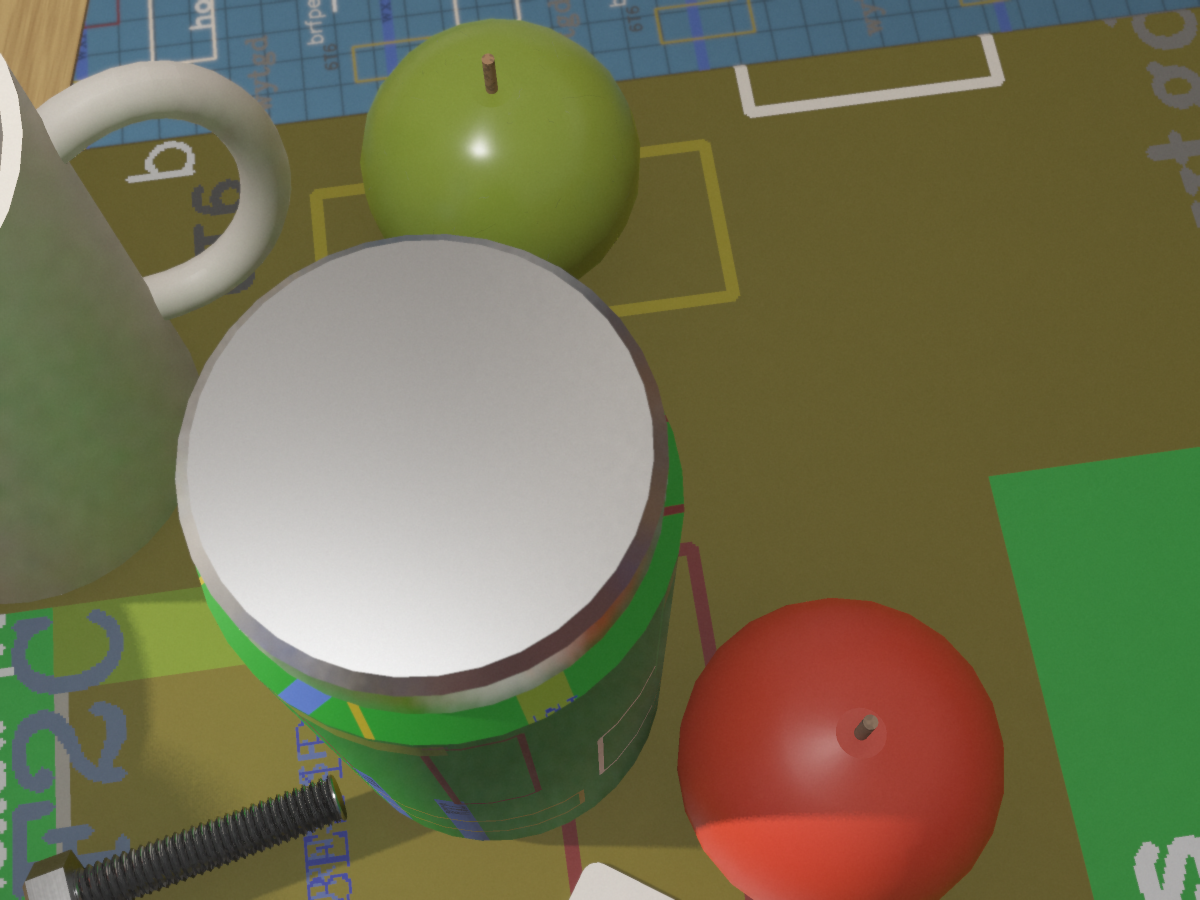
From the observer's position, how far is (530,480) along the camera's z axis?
188 millimetres

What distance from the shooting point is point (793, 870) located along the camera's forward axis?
0.854 ft

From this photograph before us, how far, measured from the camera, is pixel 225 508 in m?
0.187

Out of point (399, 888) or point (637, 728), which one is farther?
point (399, 888)

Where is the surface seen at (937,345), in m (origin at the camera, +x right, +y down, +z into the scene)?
(0.077, -0.024, 0.345)

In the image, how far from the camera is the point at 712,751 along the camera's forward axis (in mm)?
268

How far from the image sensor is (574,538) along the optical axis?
186 millimetres

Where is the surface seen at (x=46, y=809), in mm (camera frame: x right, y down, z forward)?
(-113, 74, 310)

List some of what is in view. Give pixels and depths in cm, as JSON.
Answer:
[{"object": "jar", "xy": [442, 525], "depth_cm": 18.6}]

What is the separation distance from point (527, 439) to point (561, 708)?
0.120 ft

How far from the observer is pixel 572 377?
0.193 m

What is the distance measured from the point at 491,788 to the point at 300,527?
6.9 cm

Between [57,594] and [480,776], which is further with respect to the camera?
[57,594]

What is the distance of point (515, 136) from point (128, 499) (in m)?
0.108

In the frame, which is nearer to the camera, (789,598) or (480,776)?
(480,776)

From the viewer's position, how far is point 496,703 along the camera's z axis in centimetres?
19.5

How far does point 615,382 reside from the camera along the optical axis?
19.3cm

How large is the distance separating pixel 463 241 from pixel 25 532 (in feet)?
0.446
